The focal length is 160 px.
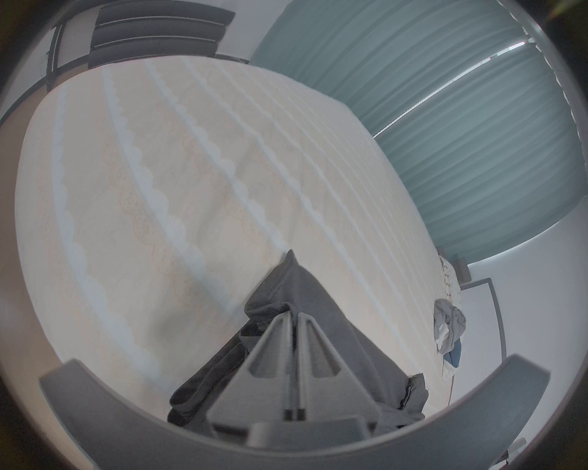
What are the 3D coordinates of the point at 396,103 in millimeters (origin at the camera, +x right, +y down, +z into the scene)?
(844, -1081, 908)

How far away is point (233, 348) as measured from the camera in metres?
0.102

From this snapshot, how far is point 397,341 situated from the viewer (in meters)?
0.244

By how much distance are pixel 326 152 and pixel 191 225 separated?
0.310 m

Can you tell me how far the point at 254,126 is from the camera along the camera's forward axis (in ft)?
0.698

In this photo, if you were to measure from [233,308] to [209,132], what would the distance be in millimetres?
196

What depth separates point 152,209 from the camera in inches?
3.96

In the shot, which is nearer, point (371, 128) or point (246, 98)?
point (246, 98)

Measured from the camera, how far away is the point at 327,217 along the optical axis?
0.234 metres

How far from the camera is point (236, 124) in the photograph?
0.192 m

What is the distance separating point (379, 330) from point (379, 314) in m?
0.028

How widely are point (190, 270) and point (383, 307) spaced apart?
29.7 centimetres

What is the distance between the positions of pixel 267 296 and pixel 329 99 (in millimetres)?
948

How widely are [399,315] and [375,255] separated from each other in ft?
0.493

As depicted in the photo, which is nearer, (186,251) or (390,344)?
(186,251)

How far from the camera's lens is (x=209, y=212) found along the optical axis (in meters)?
0.131

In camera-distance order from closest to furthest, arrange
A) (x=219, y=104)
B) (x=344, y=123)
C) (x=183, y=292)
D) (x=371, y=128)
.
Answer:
(x=183, y=292)
(x=219, y=104)
(x=344, y=123)
(x=371, y=128)

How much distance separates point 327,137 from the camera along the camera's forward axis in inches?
14.58

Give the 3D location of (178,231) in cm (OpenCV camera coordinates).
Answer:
(-9.1, -0.3, 11.0)

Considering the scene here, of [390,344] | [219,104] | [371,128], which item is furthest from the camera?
[371,128]

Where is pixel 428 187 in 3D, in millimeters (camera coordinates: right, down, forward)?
(1232, -439, 1131)

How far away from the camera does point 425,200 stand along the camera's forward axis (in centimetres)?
121.0

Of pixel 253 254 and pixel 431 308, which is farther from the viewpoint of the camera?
pixel 431 308
